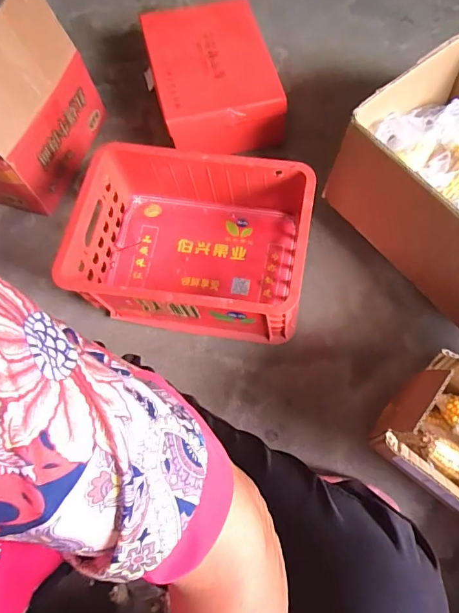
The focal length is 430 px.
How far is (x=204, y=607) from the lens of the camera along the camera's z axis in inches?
8.29

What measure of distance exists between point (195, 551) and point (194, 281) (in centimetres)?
60.1

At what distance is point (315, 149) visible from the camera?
96.5 cm

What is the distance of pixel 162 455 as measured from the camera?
0.606 feet

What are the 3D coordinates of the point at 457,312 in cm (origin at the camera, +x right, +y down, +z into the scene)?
(38.0, 1.4, 65.6)

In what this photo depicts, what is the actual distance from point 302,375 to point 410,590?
1.627 ft

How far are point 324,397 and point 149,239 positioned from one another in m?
0.42

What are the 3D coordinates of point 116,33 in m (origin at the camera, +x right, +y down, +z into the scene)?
(-0.246, -0.628, 1.106)

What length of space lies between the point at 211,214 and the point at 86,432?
69.4cm

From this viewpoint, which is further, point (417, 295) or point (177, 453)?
point (417, 295)

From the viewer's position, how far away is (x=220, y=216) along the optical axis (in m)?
0.82

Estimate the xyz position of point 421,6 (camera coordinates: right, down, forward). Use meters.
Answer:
(0.472, -0.712, 1.019)

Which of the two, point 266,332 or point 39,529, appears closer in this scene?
point 39,529

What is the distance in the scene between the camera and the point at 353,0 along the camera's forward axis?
3.501 feet

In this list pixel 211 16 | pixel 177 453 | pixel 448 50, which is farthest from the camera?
pixel 211 16

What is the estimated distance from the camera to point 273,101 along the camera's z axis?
0.83 meters

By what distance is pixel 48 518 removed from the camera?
0.534 ft

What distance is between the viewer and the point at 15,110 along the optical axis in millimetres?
779

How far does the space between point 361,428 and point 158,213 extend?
531 millimetres

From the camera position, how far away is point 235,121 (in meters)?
0.84

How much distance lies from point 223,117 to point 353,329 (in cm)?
46.1

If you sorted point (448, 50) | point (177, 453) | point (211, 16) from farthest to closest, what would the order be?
point (211, 16), point (448, 50), point (177, 453)
